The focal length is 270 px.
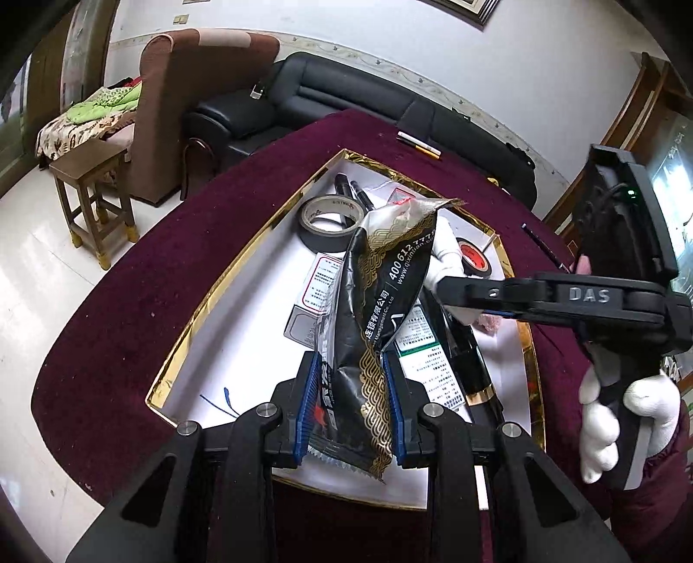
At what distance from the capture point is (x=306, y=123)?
1.187m

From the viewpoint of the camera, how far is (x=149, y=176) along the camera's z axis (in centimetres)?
86.9

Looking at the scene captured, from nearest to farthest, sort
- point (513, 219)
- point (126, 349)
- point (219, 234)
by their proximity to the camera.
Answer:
point (126, 349)
point (219, 234)
point (513, 219)

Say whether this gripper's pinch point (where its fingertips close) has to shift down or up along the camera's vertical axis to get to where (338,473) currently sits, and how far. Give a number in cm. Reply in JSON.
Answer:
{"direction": "down", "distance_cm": 6.0}

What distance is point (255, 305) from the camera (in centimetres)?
15.7

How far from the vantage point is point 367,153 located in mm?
390

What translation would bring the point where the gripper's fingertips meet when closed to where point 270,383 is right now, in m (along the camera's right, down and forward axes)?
(-0.041, 0.013, 0.004)

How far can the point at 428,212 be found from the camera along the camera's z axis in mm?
123

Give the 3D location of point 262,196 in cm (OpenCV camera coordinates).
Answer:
(-7.7, -8.9, 22.3)

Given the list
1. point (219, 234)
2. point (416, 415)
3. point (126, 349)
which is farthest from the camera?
point (219, 234)

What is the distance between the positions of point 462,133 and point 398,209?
5.063ft

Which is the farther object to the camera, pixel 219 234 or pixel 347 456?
pixel 219 234

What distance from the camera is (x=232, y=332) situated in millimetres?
142

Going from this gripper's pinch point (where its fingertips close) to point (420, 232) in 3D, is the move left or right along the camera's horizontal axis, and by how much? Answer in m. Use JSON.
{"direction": "right", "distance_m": 0.036}

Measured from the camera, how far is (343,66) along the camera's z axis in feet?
3.554

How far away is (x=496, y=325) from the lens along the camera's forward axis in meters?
0.221

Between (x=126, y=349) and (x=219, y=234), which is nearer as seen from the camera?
(x=126, y=349)

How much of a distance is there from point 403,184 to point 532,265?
1.016 feet

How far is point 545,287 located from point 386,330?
90 mm

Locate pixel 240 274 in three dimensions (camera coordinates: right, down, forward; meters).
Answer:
(-0.063, -0.012, 0.149)

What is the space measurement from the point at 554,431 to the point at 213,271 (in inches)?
13.55

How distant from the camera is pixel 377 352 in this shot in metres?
0.114

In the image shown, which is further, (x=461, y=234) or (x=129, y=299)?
(x=461, y=234)

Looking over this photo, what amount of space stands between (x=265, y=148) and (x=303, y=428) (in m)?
0.315

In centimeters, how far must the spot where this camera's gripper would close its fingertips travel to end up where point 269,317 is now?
5.8

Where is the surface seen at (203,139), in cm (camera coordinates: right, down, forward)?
(-61.0, -66.4, 87.8)

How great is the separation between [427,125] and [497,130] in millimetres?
532
